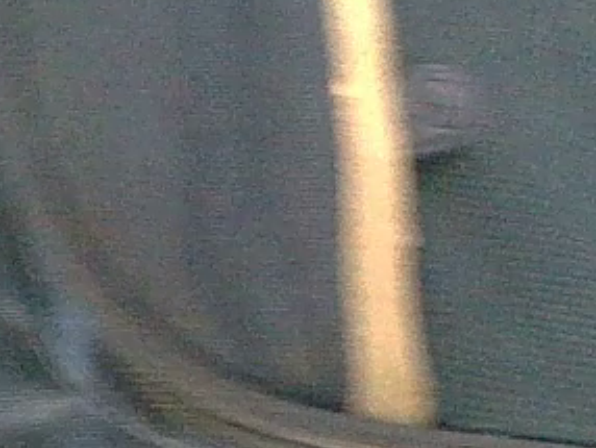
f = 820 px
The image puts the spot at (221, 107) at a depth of 5 in.
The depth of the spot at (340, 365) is 5 in.
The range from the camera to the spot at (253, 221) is 5 in.
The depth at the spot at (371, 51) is 6 in.
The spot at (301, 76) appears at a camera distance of 5 in.
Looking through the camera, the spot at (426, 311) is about 5 in away.
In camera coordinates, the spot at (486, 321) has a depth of 5 in.
